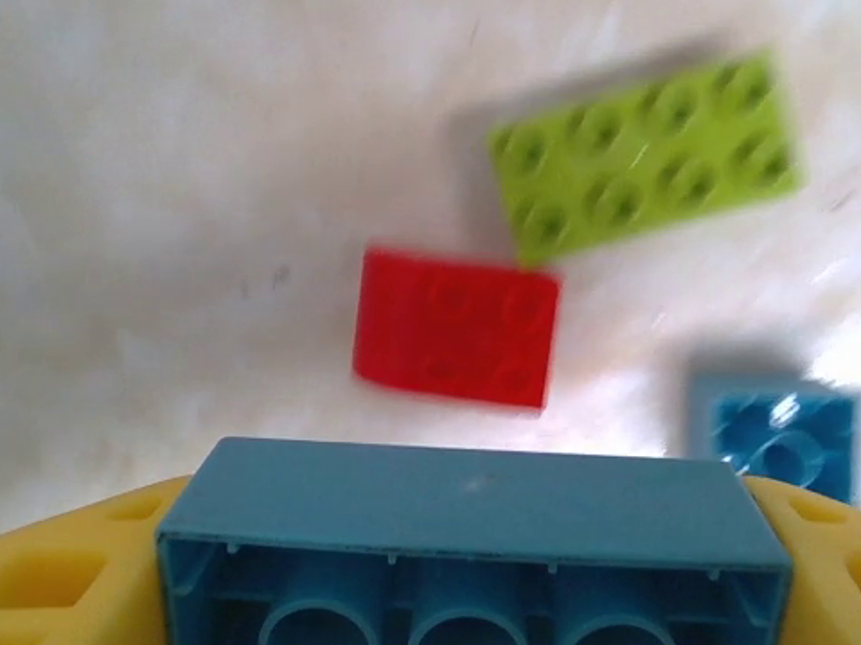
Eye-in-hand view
Prompt: When swapping the red lego @ <446, 327> and the lime brick @ <622, 164>, which object travels toward the left of the frame: the lime brick @ <622, 164> or the red lego @ <446, 327>?
(A) the red lego
(B) the lime brick
Response: B

Prompt: If you slide a card upward over the picture from the bottom, which of the red lego @ <446, 327> or the lime brick @ <622, 164> disappears sooner?
(A) the red lego
(B) the lime brick
Response: A

Prompt: Which way, left or right, should the view swing so the shot moves off the red lego @ <446, 327> and onto the lime brick @ <622, 164>?
(A) left
(B) right
Response: B

